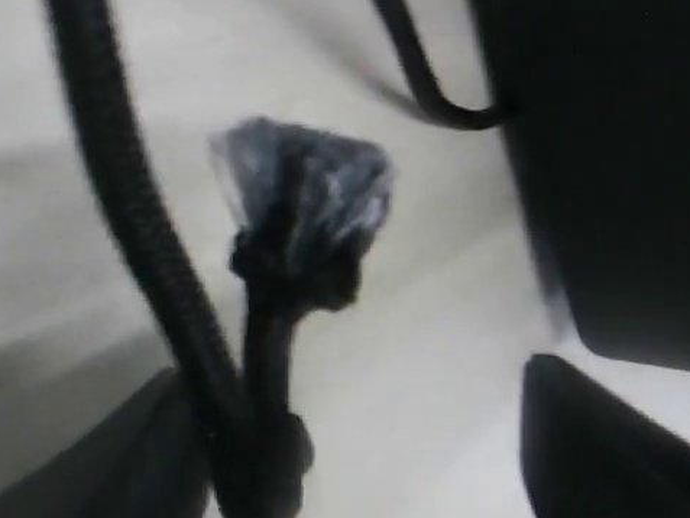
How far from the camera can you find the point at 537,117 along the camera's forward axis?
0.257 m

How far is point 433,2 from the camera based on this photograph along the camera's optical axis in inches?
9.21

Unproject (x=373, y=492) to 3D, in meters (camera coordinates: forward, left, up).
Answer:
(0.221, -0.009, -0.072)

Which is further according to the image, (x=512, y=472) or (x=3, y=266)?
(x=512, y=472)

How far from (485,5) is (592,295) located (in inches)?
4.71

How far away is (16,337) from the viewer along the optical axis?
0.458ft

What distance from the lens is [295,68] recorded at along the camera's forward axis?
186 millimetres

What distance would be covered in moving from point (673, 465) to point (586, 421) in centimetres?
1.3

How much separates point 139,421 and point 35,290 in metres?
0.059

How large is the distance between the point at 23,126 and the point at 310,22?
81 millimetres

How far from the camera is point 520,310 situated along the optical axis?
28.0 centimetres

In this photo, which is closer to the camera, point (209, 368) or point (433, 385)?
point (209, 368)

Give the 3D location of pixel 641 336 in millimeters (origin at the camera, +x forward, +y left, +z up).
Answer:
(272, -114, -30)

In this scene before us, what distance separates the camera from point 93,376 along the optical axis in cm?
15.1

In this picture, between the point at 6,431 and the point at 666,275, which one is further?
the point at 666,275

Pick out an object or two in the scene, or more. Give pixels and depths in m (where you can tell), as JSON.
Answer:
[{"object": "case", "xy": [653, 130], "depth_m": 0.226}, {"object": "cord", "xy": [133, 230]}, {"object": "frayed tuft", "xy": [307, 201]}]

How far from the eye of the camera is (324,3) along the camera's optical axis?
189 millimetres

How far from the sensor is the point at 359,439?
215 millimetres
